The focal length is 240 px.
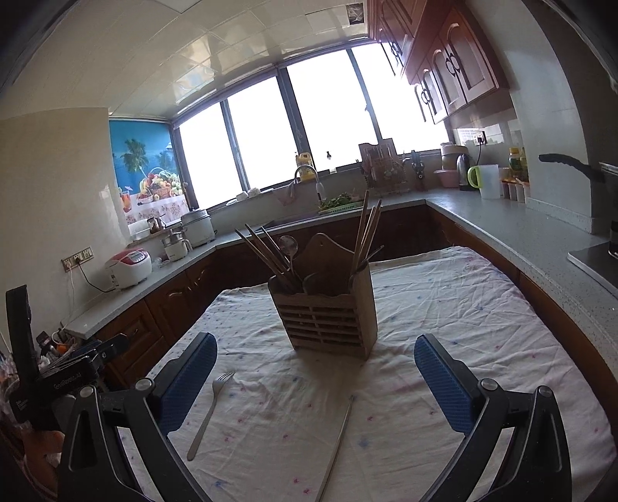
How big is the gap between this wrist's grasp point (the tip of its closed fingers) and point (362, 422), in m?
0.19

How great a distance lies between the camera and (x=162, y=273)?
4.003 ft

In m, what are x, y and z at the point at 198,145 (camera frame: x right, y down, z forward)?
(-1.239, -1.288, 2.100)

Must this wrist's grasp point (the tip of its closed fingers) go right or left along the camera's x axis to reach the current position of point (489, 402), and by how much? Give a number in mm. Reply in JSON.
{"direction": "right", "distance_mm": 57}

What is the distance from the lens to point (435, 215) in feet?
3.50

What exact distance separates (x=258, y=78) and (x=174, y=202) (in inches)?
58.57

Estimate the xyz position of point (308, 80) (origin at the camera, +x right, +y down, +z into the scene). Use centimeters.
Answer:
(-5.0, -168.3, 169.2)

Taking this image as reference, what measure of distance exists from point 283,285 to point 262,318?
0.20 meters

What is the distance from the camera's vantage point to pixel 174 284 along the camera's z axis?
1209 mm

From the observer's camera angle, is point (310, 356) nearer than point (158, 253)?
Yes

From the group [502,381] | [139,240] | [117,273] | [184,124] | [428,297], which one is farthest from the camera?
[184,124]

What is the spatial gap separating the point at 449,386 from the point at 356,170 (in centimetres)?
184.9

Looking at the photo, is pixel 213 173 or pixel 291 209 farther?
pixel 213 173

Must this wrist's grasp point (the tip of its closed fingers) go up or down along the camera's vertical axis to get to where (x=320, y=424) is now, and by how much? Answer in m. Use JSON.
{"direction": "down", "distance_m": 0.161}

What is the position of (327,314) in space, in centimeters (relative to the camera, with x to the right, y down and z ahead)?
(2.0, 7.1, 33.6)

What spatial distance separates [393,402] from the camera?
0.25m

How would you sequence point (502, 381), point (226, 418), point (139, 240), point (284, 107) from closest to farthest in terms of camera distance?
1. point (502, 381)
2. point (226, 418)
3. point (139, 240)
4. point (284, 107)

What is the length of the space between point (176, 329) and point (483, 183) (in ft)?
5.72

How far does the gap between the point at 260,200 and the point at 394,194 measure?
3.714 ft

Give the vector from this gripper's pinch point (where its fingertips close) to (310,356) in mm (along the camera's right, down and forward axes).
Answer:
(-6, 117, 250)

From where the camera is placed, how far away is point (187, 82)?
1446 millimetres

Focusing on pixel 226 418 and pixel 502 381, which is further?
pixel 226 418

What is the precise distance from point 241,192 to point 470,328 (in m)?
2.28

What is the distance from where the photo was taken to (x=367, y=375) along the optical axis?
0.31 meters

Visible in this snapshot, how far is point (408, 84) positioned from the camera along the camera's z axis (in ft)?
4.54

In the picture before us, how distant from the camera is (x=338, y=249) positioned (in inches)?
14.20

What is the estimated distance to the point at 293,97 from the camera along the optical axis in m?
1.77
